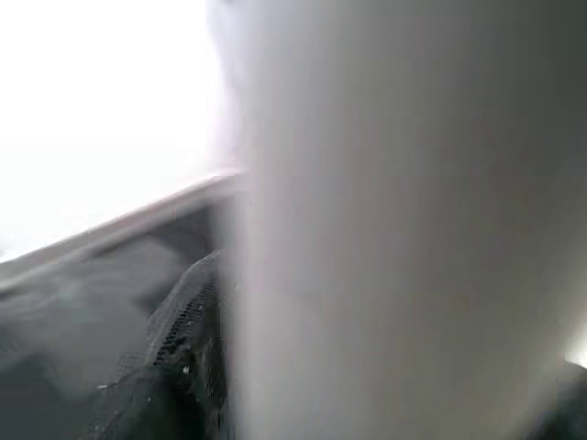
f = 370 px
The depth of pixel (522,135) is 4.3 inches.
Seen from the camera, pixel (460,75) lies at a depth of 4.2 inches.
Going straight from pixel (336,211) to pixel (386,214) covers 0.6 inches.
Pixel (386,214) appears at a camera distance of 4.6 inches.
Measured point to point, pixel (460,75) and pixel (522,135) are 1.0 inches apart.
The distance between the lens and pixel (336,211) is 4.8 inches.
